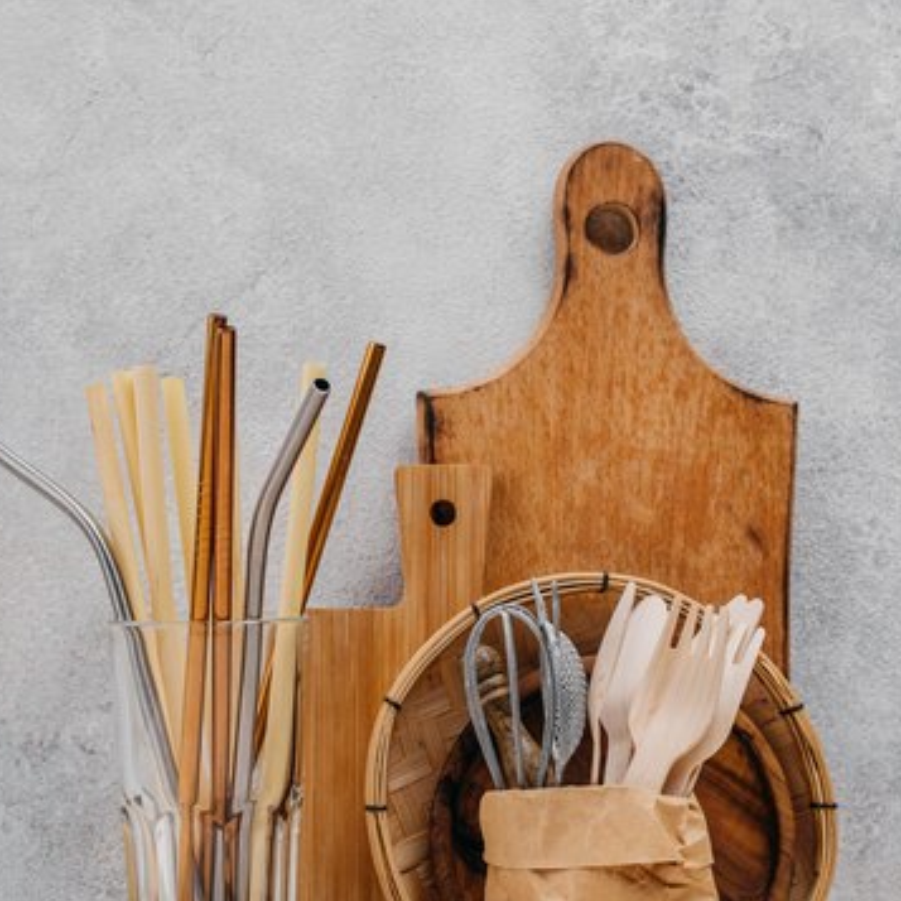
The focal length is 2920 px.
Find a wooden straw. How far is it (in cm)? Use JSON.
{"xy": [195, 634], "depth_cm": 103.7}
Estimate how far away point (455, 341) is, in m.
1.201
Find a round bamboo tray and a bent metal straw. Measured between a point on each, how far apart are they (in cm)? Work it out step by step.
Round bamboo tray: pixel (730, 791), depth: about 114.4 cm
Bent metal straw: pixel (107, 574), depth: about 107.1 cm
Gap across the image: about 25.1 cm
Depth gap = 114.4 - 107.1 = 7.3 cm
Total distance = sqrt(gap across the image^2 + depth gap^2) = sqrt(25.1^2 + 7.3^2) = 26.1 cm
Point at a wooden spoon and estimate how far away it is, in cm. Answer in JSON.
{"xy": [606, 672], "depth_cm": 105.6}
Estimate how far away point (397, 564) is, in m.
1.186
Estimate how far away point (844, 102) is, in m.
1.232
